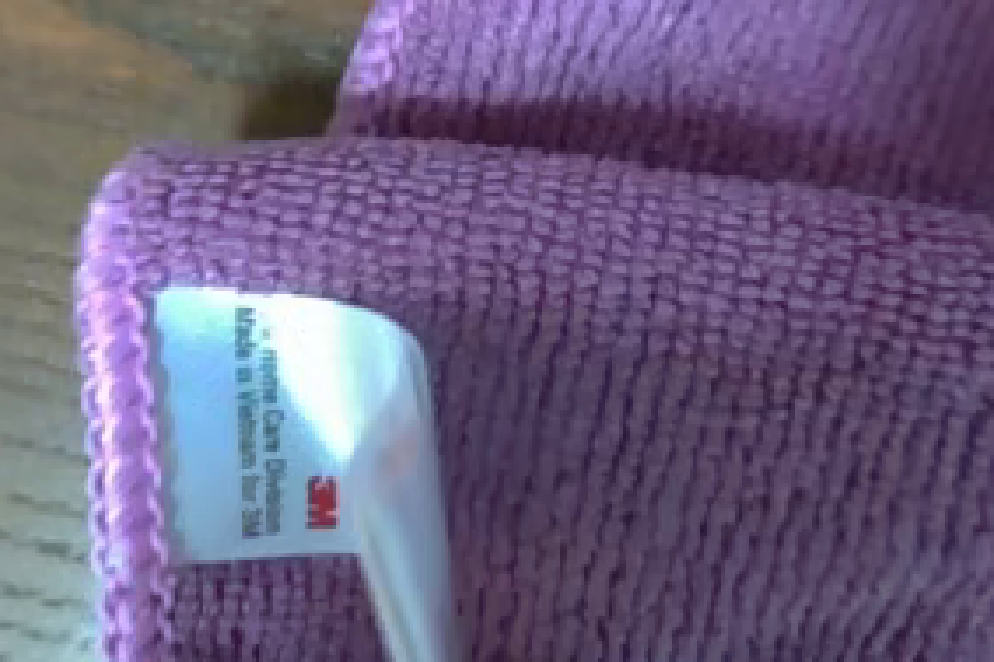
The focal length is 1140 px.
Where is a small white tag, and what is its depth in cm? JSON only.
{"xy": [299, 408], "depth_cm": 9.3}
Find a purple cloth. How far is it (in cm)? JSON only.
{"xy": [974, 180], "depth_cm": 9.7}
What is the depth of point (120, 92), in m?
0.102
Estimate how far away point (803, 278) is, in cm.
9.0
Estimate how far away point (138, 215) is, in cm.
9.0
